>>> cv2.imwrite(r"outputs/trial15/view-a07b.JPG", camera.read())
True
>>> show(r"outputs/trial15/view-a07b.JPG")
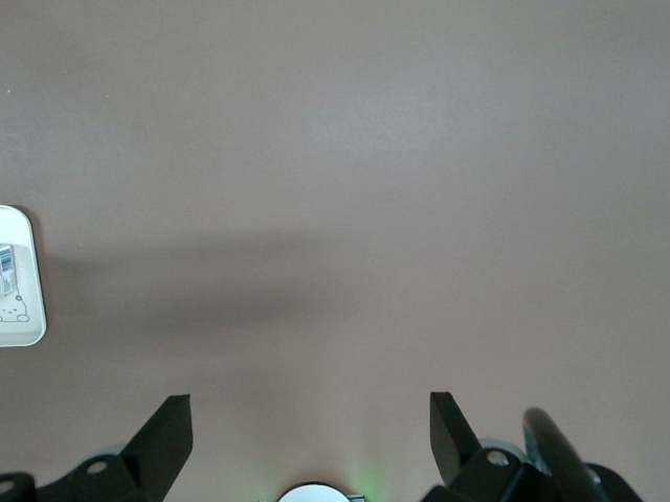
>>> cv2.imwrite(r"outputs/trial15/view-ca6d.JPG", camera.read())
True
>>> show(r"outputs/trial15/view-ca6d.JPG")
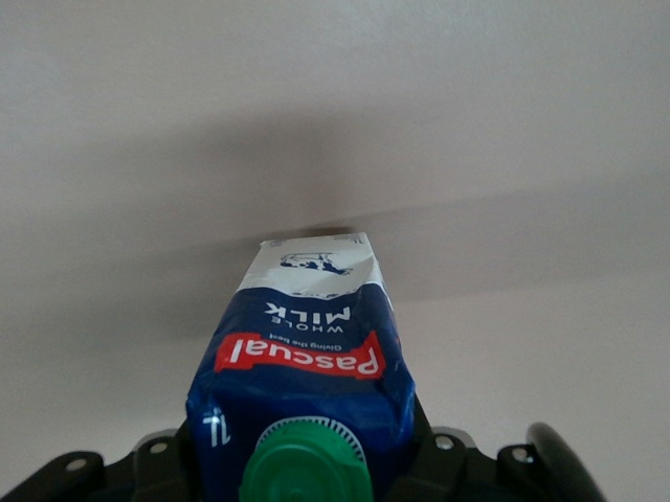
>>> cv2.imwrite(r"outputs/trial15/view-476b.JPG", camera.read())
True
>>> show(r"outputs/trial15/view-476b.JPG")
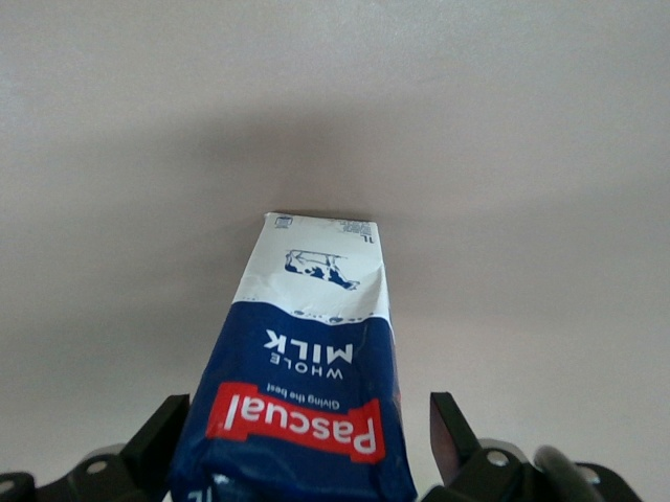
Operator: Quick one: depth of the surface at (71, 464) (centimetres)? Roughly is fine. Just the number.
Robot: 38
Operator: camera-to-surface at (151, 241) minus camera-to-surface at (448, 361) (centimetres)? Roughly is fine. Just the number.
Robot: -4
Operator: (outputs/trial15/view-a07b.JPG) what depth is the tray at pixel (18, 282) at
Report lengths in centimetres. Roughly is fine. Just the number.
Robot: 62
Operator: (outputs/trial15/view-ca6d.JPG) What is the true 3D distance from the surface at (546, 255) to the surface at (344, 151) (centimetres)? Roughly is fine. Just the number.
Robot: 18
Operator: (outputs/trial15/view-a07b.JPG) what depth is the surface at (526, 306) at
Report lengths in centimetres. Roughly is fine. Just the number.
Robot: 65
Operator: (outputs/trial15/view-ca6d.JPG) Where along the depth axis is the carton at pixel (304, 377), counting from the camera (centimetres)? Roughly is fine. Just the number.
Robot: 12
